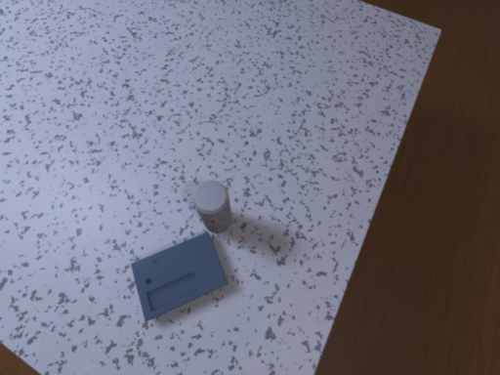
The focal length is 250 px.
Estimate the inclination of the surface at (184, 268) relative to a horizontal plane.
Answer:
Around 1 deg
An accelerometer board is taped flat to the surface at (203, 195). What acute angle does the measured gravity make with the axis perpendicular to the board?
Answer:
Around 0 deg
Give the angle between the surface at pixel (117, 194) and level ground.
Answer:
Around 0 deg
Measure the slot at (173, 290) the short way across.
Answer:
Around 3 centimetres
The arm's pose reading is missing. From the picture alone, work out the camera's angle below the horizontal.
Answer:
Around 67 deg
